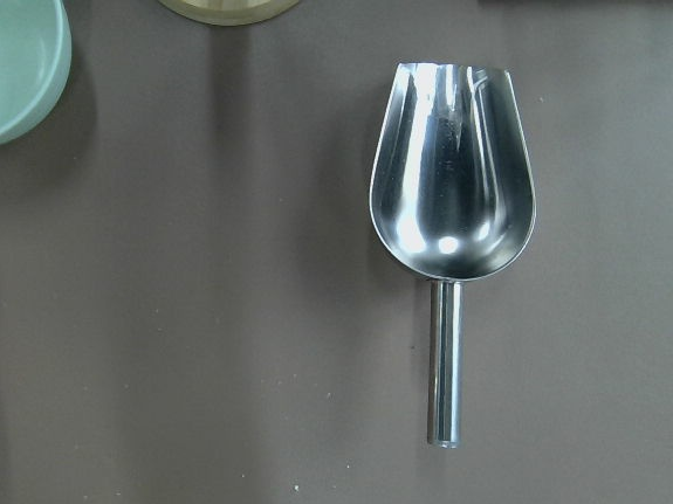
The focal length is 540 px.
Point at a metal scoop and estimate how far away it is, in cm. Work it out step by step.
Position in the image: (450, 222)
Opposite edges: (452, 64), (452, 447)
Size in pixels = 447 − 64 = 383 px
Real size ≈ 23.4 cm
Distance from the camera = focal length × real size ÷ size in pixels = 540 × 23.4 ÷ 383 = 33.0 cm
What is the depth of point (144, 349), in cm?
36.1
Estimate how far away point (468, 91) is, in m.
0.338
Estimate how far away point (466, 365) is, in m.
0.358
